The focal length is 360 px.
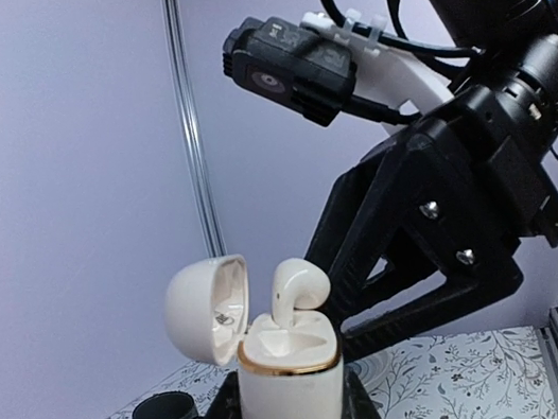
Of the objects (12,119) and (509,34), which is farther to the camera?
(12,119)

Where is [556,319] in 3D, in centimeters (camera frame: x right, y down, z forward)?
(50.9, 20.6, 51.0)

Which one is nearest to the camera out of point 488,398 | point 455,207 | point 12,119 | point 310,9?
point 455,207

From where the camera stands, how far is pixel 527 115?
12.5 centimetres

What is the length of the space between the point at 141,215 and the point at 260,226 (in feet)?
0.882

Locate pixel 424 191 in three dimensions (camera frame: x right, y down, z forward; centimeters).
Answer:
(4.6, -0.6, 10.7)

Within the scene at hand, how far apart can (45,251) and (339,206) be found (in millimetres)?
557

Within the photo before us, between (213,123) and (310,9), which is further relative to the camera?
(213,123)

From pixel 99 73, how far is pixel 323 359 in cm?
76.4

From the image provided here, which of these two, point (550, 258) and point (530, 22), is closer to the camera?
point (530, 22)

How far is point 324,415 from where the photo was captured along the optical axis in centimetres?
6.2

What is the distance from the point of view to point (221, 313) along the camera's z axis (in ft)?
0.296

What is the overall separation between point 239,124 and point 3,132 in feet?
1.651

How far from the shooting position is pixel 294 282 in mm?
106

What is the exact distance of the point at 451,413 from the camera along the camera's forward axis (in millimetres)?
396

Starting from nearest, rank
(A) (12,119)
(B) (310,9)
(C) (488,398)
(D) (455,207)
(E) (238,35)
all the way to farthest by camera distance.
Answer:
(D) (455,207)
(E) (238,35)
(C) (488,398)
(A) (12,119)
(B) (310,9)

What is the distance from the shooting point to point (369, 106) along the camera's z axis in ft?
0.465

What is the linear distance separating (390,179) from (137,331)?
68.1 centimetres

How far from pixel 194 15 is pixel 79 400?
0.896 metres

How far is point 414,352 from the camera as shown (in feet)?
1.924

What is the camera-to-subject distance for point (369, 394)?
503mm

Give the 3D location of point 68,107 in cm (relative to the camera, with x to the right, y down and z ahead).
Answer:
(-39.7, -18.9, 58.5)

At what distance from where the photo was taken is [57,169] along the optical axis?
0.559m
